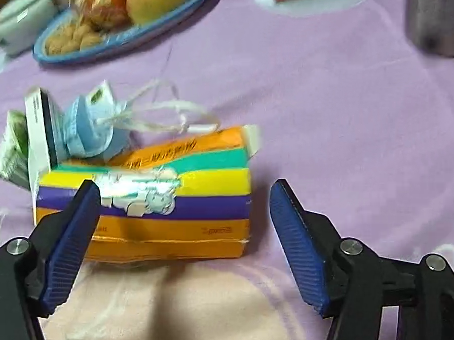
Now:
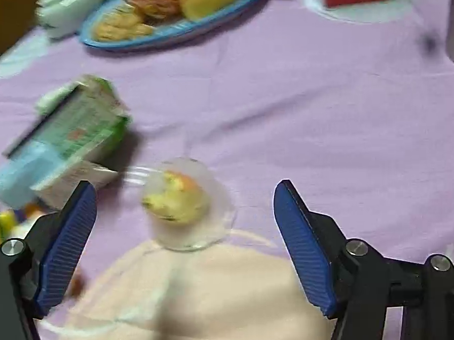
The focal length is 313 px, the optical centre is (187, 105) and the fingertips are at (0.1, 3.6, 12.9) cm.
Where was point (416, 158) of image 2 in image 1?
[375, 155]
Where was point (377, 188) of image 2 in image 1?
[338, 187]
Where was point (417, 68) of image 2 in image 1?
[375, 56]
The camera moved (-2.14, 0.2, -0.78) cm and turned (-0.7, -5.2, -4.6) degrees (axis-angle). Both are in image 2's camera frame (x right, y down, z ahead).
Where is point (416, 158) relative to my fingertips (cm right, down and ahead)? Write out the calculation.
Same point in image 1: (375, 155)
Lens distortion: too large to triangulate
Depth ~ 16.0 cm
Right of the camera ~ 14.8 cm
Down from the camera ~ 3.4 cm
From the fingertips = (right, down, depth) - fingertips = (14.8, 3.4, 16.0) - (0.1, 3.6, 12.9) = (14.7, -0.2, 3.1) cm
Between the fingers? no
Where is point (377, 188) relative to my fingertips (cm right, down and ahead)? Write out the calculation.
Same point in image 1: (338, 187)
Lens distortion: too large to triangulate
Depth ~ 15.7 cm
Right of the camera ~ 11.4 cm
Down from the camera ~ 5.0 cm
From the fingertips = (right, down, depth) - fingertips = (11.4, 5.0, 15.7) - (0.1, 3.6, 12.9) = (11.3, 1.4, 2.8) cm
Between the fingers? no
